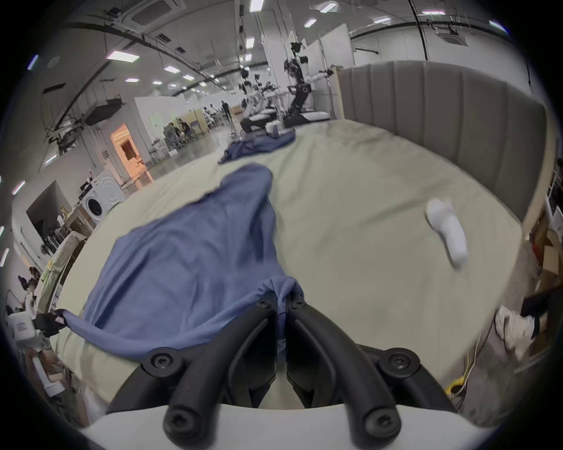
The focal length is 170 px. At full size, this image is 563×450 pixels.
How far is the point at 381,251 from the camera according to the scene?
21.8cm

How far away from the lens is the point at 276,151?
24.04 inches

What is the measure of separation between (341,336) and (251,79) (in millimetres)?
4608

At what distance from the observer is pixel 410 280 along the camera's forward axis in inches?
6.82

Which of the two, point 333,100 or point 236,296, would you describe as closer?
point 236,296

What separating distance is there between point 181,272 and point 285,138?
2.120 feet

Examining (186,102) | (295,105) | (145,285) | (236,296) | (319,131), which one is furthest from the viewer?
(186,102)

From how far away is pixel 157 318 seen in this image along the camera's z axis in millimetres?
194

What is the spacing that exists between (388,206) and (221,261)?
1.046 ft

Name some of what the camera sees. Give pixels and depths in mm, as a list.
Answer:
- shirt [188,259]: 275 mm

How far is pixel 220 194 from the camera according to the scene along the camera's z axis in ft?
1.37

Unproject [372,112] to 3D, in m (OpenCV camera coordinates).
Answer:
(0.464, -0.578, 0.641)

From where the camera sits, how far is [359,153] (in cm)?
46.8

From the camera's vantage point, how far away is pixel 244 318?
0.251 ft

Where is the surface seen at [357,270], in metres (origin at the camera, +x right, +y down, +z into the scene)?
(0.104, 0.061, 0.209)

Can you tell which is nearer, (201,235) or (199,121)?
(201,235)

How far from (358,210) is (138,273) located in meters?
0.50

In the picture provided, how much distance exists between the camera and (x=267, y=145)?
0.64m
